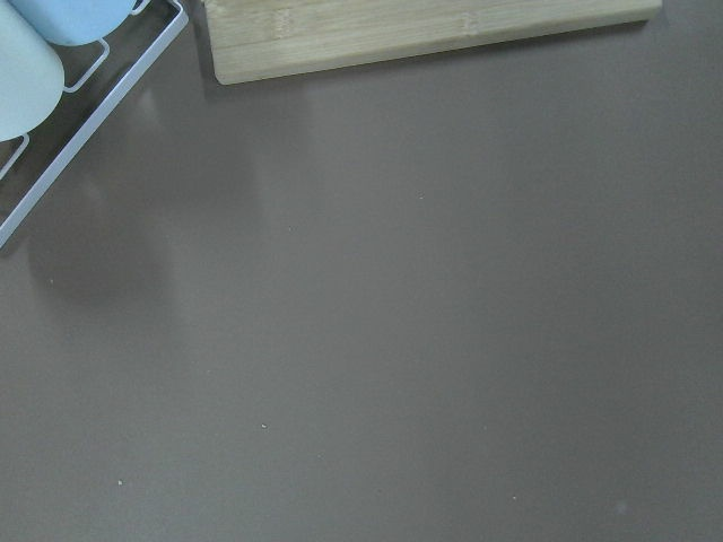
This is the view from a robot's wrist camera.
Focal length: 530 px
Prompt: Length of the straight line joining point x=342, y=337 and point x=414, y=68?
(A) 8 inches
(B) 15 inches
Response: A

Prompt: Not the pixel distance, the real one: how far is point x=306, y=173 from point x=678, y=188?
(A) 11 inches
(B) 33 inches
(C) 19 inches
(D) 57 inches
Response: A

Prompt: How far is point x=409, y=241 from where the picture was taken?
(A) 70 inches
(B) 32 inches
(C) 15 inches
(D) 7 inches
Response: C

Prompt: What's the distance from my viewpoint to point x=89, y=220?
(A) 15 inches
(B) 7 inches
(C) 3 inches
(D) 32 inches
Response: A

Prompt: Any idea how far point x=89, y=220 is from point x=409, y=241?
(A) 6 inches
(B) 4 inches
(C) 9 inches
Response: C

